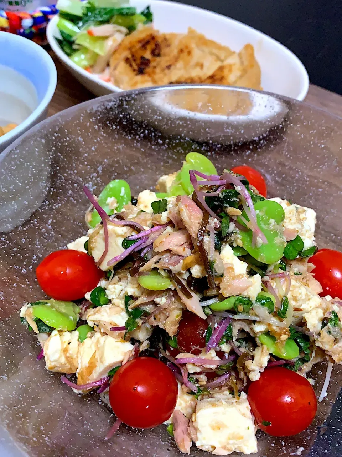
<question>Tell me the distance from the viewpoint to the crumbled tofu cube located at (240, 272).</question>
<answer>Approximately 24.0 cm.</answer>
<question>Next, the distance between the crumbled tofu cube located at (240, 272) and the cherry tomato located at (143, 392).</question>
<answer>Approximately 5.9 cm.</answer>
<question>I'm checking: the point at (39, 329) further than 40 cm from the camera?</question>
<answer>No.</answer>
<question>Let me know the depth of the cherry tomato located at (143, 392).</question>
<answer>Approximately 23.5 cm.</answer>
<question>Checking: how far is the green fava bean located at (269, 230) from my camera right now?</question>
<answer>Approximately 24.3 cm.</answer>
